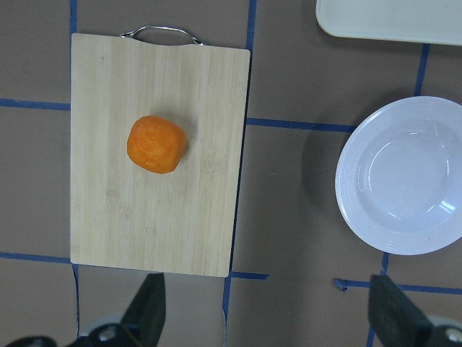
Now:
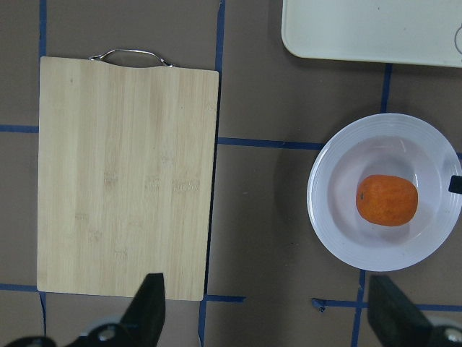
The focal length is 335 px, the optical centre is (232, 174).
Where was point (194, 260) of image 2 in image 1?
[221, 238]
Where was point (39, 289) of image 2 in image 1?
[72, 261]
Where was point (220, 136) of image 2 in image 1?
[249, 116]
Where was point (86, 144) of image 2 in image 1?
[117, 122]
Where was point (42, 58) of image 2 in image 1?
[73, 34]
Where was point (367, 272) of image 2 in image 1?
[390, 255]
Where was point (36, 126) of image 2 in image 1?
[68, 104]
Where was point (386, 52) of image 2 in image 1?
[424, 32]
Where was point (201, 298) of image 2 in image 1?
[226, 275]
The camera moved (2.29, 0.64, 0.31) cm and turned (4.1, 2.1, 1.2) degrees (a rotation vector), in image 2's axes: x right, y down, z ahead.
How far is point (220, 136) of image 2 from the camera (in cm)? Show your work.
In image 1: (249, 116)
Lens distortion: small
With the camera's turn undone = (249, 116) rotated by (-4.1, -2.1, -1.2) degrees = (236, 140)
Disparity in x = 236 - 220 = 16 px
Pixels from centre = 236 - 232 = 4 px
Depth = (focal length × move right - pixels from centre × move ahead) / disparity = (335 × 2.29 - 4 × 0.31) / 16 = (767.15 - 1.24) / 16 = 765.91 / 16 = 47.9 cm
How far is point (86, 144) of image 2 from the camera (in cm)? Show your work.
In image 1: (117, 122)
Lens distortion: small
With the camera's turn undone = (117, 122) rotated by (-4.1, -2.1, -1.2) degrees = (103, 148)
Disparity in x = 103 - 86 = 17 px
Pixels from centre = 103 - 232 = -129 px
Depth = (focal length × move right - pixels from centre × move ahead) / disparity = (335 × 2.29 - (-129) × 0.31) / 17 = (767.15 - (-39.99)) / 17 = 807.14 / 17 = 47.5 cm
